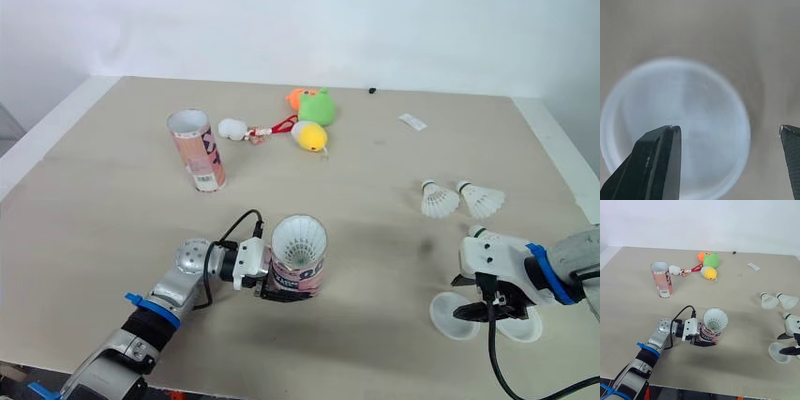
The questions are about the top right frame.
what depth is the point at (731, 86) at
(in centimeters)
11.1 centimeters
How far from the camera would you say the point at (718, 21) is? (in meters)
0.113 meters
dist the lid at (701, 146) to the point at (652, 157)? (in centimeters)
4.6 centimeters
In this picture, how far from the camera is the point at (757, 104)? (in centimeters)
11.1 centimeters
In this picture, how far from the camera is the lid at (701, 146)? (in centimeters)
11.2 centimeters
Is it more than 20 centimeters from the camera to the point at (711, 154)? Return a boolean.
False
